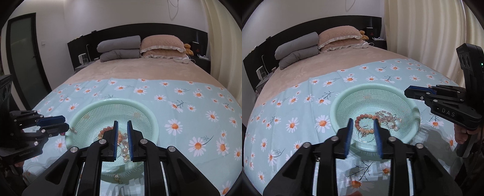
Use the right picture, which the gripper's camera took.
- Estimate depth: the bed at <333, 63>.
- 651 mm
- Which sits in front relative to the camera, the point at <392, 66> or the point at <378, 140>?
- the point at <378, 140>
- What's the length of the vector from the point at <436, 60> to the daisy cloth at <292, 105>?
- 1433 mm
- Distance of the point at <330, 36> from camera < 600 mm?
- nope
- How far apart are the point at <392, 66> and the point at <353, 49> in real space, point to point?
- 673 mm
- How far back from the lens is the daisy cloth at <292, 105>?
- 315 mm
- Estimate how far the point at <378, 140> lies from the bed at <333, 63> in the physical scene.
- 687 mm
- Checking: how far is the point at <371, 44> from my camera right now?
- 1187 mm
